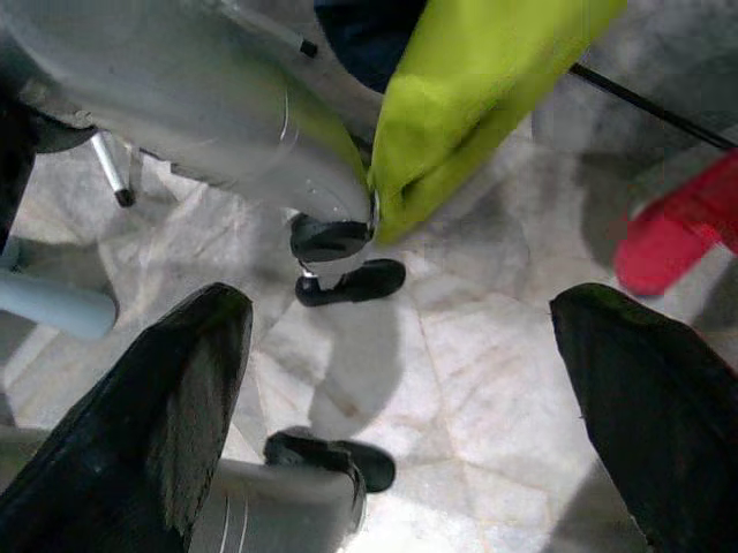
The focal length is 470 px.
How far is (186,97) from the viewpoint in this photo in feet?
0.81

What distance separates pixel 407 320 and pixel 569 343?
64.4 centimetres

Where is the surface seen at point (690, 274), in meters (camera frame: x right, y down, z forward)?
(0.504, 0.002, 0.716)

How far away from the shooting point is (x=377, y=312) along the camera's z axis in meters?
0.74

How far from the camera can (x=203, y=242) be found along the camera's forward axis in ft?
2.69

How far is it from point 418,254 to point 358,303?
130mm

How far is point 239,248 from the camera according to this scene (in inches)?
31.68

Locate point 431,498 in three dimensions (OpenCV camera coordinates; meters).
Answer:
(0.092, 0.322, 0.657)

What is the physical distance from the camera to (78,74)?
0.705 feet

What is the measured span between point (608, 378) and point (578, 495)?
26.92 inches

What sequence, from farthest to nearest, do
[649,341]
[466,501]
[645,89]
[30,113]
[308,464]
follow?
[645,89], [466,501], [308,464], [30,113], [649,341]

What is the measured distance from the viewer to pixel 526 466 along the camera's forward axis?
66.0 centimetres

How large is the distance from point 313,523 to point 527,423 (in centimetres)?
46.3

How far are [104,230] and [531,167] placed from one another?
793 mm

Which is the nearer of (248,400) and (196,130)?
(196,130)

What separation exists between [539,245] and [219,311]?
73.7cm

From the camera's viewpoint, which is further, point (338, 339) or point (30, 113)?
point (338, 339)

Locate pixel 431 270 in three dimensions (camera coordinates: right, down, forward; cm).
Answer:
(10.5, -0.5, 75.9)

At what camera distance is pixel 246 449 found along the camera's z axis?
2.308 ft

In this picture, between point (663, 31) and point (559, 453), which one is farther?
point (663, 31)

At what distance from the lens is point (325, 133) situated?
33.6 cm

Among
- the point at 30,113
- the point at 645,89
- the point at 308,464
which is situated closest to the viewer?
the point at 30,113

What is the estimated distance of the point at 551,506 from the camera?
0.64m
